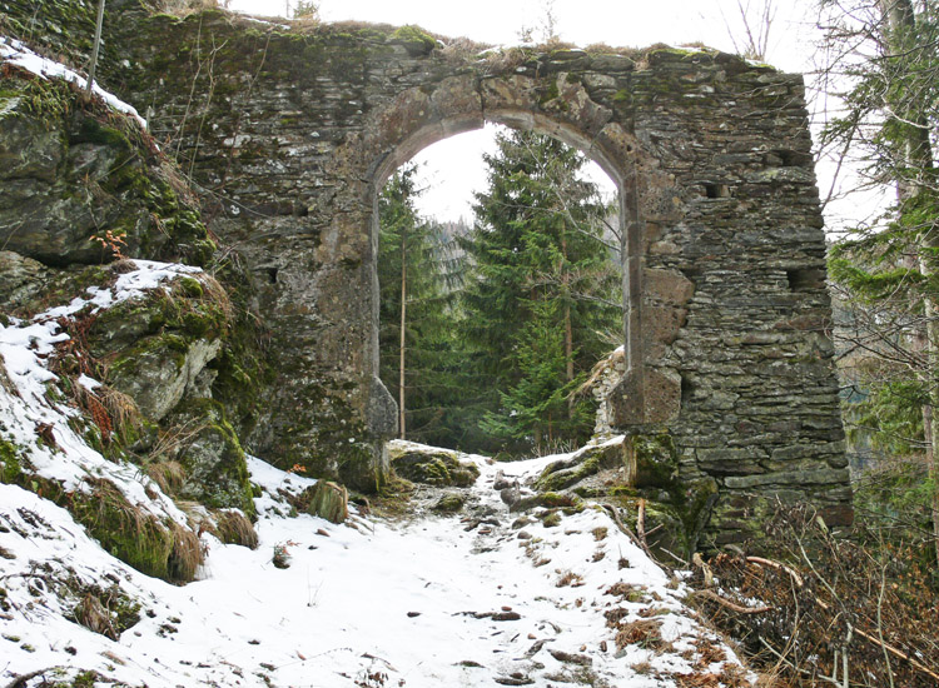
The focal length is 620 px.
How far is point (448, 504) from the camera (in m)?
6.31
